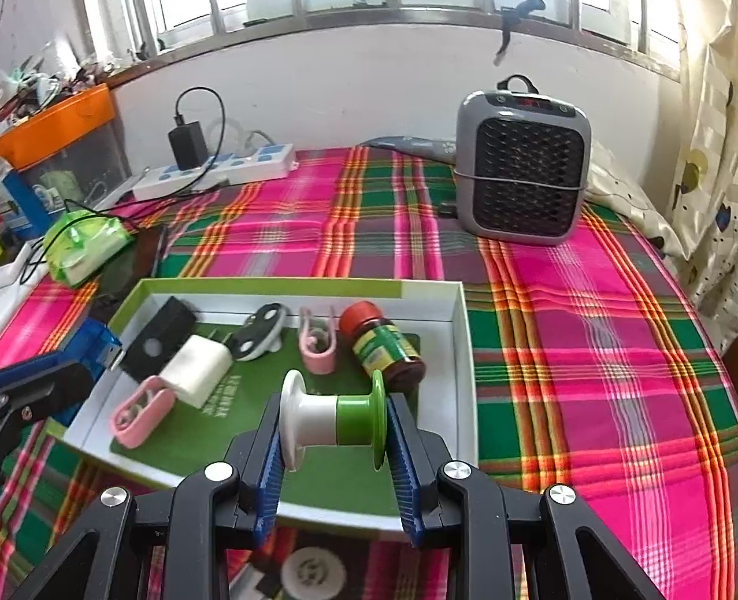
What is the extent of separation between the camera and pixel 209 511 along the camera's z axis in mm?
58

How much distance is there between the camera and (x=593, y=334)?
8.60 inches

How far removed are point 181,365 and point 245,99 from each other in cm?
46.7

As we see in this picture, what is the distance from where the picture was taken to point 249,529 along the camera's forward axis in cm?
5.9

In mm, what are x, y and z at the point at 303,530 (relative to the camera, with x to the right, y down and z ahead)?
(-29, 109, 141)

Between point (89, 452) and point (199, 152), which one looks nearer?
point (89, 452)

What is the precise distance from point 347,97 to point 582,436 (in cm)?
50.5

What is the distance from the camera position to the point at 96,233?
288 mm

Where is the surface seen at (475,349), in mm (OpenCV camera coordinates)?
(68, 31, 218)

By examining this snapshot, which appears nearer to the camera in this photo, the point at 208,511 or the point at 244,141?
the point at 208,511

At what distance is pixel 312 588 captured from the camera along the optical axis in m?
0.11

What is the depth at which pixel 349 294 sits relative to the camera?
226 mm

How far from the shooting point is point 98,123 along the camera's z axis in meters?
0.43

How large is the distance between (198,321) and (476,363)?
7.75 inches

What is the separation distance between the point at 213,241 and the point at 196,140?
0.711 ft

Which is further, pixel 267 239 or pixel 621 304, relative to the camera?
pixel 267 239

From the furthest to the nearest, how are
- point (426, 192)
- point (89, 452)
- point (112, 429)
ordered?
point (426, 192) > point (112, 429) > point (89, 452)

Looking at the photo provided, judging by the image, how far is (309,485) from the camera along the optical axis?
158 millimetres

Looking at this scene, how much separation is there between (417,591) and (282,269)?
24.8 centimetres

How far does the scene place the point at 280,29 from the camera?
1.318 ft

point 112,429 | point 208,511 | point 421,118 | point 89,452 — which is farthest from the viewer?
point 421,118

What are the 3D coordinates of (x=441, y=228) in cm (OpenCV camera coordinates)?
(6.5, -6.4, 31.0)
